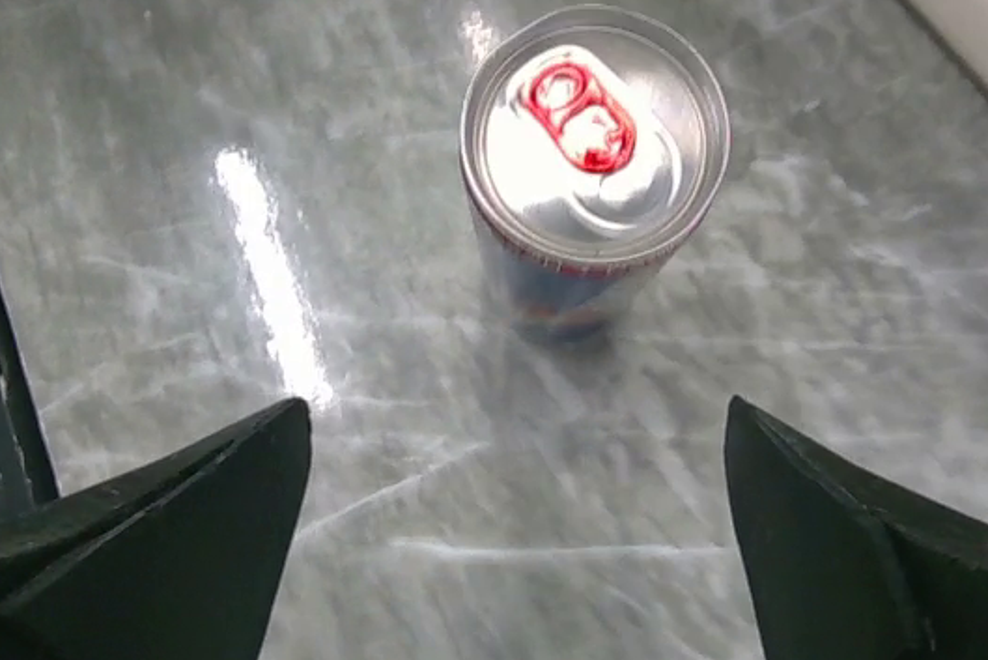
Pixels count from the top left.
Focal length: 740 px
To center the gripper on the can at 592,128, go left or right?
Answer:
right
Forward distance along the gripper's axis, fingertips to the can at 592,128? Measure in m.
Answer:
0.04m
